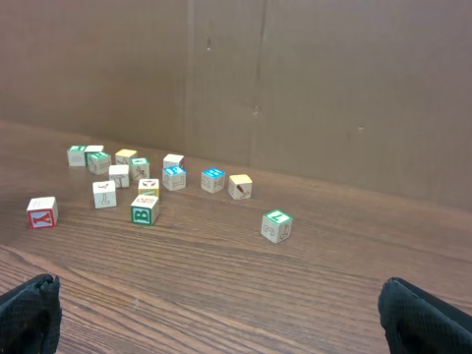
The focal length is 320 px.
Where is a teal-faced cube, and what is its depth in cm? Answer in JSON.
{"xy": [213, 176], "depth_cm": 53.0}
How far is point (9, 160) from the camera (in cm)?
60.6
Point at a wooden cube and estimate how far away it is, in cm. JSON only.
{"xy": [146, 205], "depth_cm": 43.6}
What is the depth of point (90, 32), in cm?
67.7
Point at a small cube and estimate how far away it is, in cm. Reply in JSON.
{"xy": [43, 206], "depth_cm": 41.6}
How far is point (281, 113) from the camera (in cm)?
59.7
